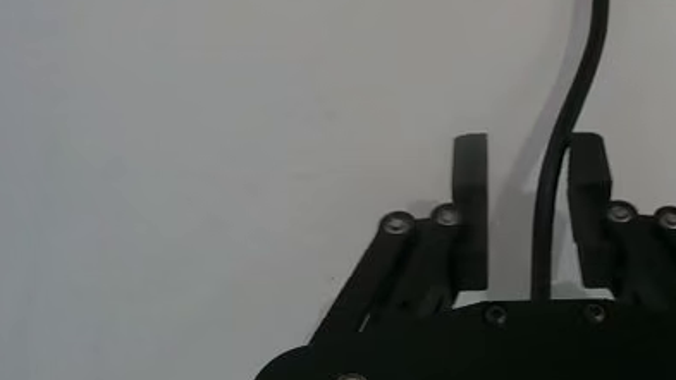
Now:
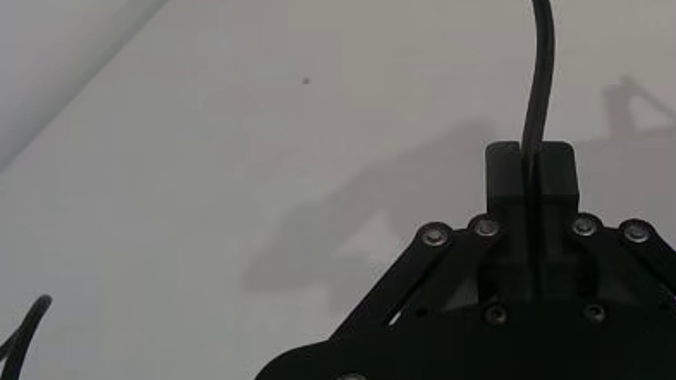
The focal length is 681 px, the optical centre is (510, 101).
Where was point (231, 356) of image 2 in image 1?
[83, 115]
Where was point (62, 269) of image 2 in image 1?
out of view
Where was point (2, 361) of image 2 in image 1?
out of view
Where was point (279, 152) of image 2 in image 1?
out of view
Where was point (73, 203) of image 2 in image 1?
out of view
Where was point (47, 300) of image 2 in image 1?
out of view
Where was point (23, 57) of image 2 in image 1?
out of view
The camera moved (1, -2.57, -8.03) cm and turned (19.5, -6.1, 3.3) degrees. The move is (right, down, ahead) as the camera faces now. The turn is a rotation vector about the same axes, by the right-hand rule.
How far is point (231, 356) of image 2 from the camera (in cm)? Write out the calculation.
Same point in image 1: (83, 115)
Lens distortion: small
Without the rotation = (83, 115) rotated by (-19.5, 6.1, -3.3) degrees = (160, 373)
Parallax in x = 160 − 231 = -71 px
Pixels from centre = 160 − 510 = -350 px
Depth = (focal length × move right − pixels from centre × move ahead) / parallax = (681 × 1 − (-350) × (-8.03)) / (-71) = (681 − 2810.5) / (-71) = -2129.5 / (-71) = 30.0 cm
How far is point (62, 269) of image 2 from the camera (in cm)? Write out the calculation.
Same point in image 1: out of view, so can't triangulate
Depth ≈ 34.4 cm
